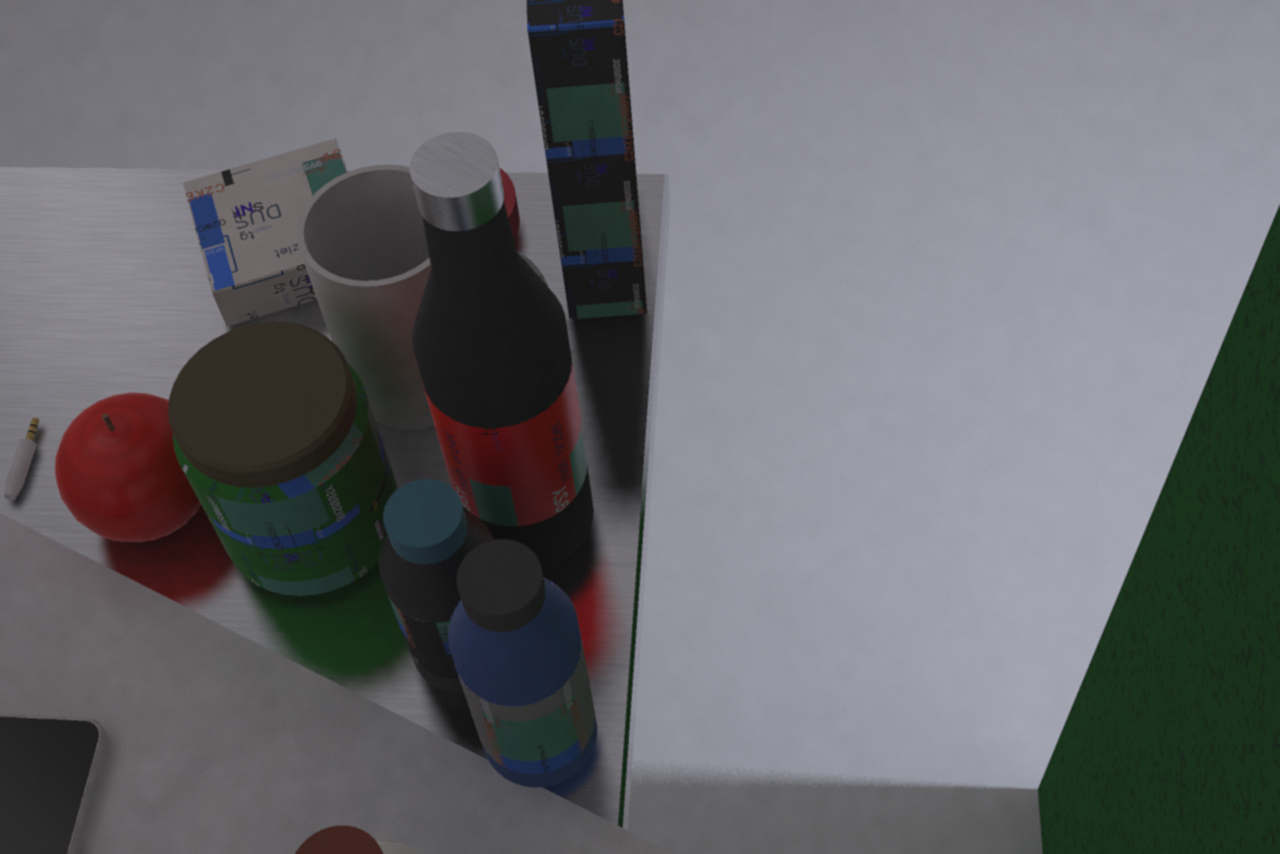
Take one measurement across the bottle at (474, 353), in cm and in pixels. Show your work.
Actual span ≈ 5.8 cm
Edge pixels: (417, 362), (568, 339)
Apparent span = √((568 - 417)² + (362 - 339)²) = 153 px
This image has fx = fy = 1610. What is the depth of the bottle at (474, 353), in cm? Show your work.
Depth = focal length × actual span / apparent span = 1610 × 5.8 / 153 = 61.0 cm
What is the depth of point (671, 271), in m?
1.93
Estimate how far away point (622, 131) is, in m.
0.69
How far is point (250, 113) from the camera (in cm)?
211.7
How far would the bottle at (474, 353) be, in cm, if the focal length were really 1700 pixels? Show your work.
Depth = focal length × actual span / apparent span = 1700 × 5.8 / 153 = 64.4 cm
